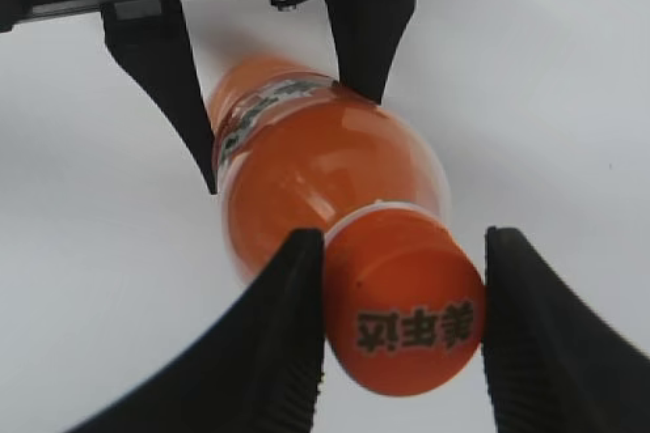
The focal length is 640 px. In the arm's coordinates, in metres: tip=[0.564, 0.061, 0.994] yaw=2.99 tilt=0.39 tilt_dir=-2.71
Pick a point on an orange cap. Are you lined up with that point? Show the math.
Orange cap: pixel (402, 291)
Going straight down, the gripper lands at: (407, 280)
Error right in the image ≈ -0.005 m
Error up in the image ≈ 0.003 m
Image right, in the arm's axes = (cos(yaw), sin(yaw)) = (cos(2.99), sin(2.99)) = (-0.989, 0.151)
Image up, in the arm's axes = (-sin(yaw), cos(yaw)) = (-0.151, -0.989)
Move = error right * image right + error up * image up = -0.005 * (-0.989, 0.151) + 0.003 * (-0.151, -0.989) = (0.004, -0.004) m
New position = tip + move = (0.564, 0.061) + (0.004, -0.004) = (0.568, 0.057) m
Distance to move = sqrt(0.004^2 + (-0.004)^2) = 0.006 m
Lined up (within 0.02 m)? 0.006 < 0.02, so yes
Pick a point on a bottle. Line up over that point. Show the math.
Bottle: pixel (309, 156)
Going straight down, the gripper lands at: (407, 280)
Error right in the image ≈ -0.008 m
Error up in the image ≈ 0.016 m
Image right, in the arm's axes = (cos(yaw), sin(yaw)) = (cos(2.99), sin(2.99)) = (-0.989, 0.151)
Image up, in the arm's axes = (-sin(yaw), cos(yaw)) = (-0.151, -0.989)
Move = error right * image right + error up * image up = -0.008 * (-0.989, 0.151) + 0.016 * (-0.151, -0.989) = (0.005, -0.017) m
New position = tip + move = (0.564, 0.061) + (0.005, -0.017) = (0.569, 0.044) m
Distance to move = sqrt(0.005^2 + (-0.017)^2) = 0.018 m
Lined up to begin with (within 0.02 m)? 0.018 < 0.02, so yes
